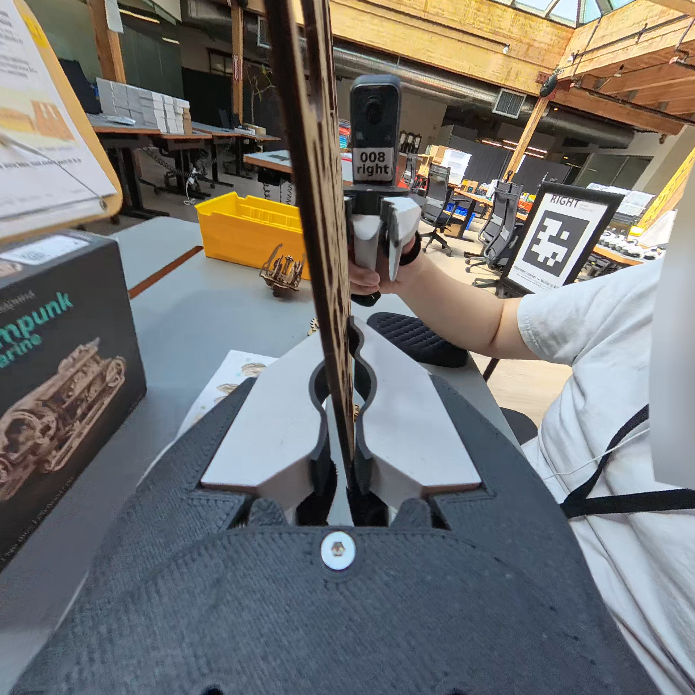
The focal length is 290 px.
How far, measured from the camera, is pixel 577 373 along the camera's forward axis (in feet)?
1.232

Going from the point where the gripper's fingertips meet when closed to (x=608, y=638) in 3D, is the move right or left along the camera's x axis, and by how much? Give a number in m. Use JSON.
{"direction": "right", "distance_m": 0.040}

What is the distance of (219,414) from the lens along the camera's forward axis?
8.2 centimetres

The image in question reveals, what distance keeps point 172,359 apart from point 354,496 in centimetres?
33.9

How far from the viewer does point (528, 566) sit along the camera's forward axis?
51 millimetres

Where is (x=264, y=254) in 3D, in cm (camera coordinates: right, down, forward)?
(-17.6, -19.7, 61.9)

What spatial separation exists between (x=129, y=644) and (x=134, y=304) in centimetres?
51.0

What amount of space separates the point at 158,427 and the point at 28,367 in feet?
0.442

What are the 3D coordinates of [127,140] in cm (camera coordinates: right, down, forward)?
(-168.0, -158.0, 223.1)

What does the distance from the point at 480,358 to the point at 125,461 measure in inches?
78.74

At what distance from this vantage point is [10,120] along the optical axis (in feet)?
0.948

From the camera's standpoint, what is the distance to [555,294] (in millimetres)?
413

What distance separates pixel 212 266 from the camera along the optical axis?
601mm

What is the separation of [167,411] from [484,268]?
417.0 cm

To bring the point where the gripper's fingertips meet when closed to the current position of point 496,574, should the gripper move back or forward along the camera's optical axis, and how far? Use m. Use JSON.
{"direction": "back", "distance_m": 0.106}

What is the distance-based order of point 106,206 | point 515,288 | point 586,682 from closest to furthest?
1. point 586,682
2. point 106,206
3. point 515,288

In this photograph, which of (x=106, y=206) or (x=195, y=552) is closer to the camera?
(x=195, y=552)

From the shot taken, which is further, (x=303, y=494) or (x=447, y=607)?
(x=303, y=494)

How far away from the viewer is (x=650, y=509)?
26.7 cm

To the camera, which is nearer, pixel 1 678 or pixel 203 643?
pixel 203 643

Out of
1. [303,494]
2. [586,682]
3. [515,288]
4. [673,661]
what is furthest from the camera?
[515,288]

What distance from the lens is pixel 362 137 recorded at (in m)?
0.269

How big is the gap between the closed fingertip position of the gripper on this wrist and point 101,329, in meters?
0.205

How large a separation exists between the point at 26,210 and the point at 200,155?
442.8 centimetres

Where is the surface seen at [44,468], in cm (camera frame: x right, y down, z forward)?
(-21.0, 8.4, 20.3)

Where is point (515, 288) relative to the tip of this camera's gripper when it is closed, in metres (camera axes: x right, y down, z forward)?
(0.560, -0.181, 0.818)

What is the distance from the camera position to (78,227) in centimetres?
228.6
